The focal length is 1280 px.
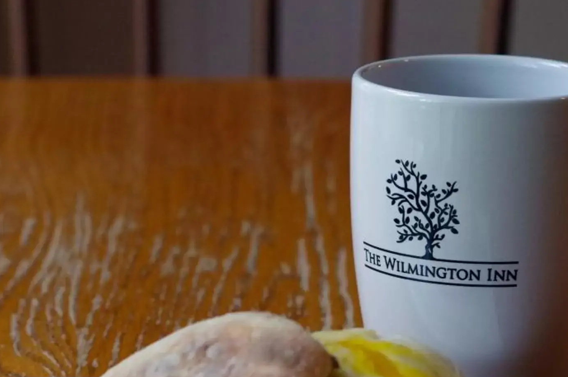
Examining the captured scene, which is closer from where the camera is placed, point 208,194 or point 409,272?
point 409,272

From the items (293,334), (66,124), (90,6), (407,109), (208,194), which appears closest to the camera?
(293,334)

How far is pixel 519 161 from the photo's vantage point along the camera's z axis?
0.48 metres

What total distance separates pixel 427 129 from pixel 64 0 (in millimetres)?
1676

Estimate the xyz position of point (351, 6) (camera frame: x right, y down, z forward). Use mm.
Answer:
(108, -293, 2087)

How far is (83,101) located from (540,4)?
3.97 feet

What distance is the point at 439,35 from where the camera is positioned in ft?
6.89

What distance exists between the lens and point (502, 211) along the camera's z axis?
0.48m

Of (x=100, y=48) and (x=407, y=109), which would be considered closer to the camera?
(x=407, y=109)

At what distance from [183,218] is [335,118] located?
0.84ft

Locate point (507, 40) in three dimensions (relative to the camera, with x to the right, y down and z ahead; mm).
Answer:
(207, -138, 1211)

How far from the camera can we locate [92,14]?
210 cm

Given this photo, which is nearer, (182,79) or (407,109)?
(407,109)

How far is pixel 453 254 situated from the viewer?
49 cm

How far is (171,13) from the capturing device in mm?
2110

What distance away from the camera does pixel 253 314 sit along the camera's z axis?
408 millimetres

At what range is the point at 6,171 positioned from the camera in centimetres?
85

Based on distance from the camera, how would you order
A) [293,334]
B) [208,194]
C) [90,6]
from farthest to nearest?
1. [90,6]
2. [208,194]
3. [293,334]

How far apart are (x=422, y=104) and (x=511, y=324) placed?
0.09 m

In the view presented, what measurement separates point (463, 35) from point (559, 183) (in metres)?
1.64

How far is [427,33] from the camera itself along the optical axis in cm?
210

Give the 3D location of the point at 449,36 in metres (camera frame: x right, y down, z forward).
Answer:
(0.27, -0.25, 2.10)

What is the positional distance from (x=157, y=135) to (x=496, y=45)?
383mm
